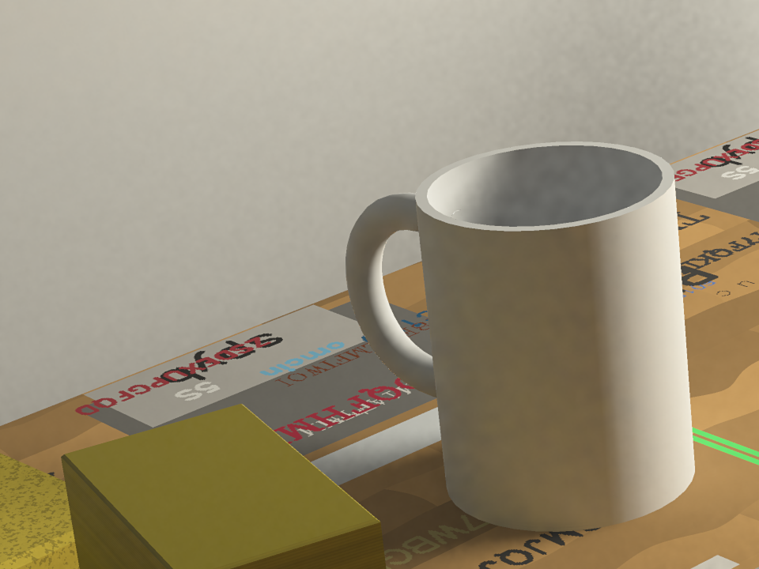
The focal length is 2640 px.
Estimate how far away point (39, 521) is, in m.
0.639
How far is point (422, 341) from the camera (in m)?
0.794
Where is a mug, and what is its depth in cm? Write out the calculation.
Position in the image: (543, 330)
Edges: (504, 148), (531, 530)
Apparent size = √((531 − 504)² + (530 − 148)²) = 383 px
Real size ≈ 10.2 cm
Distance from the camera = focal length × real size ÷ apparent size = 2640 × 10.2 ÷ 383 = 70.3 cm
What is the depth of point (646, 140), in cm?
117.7
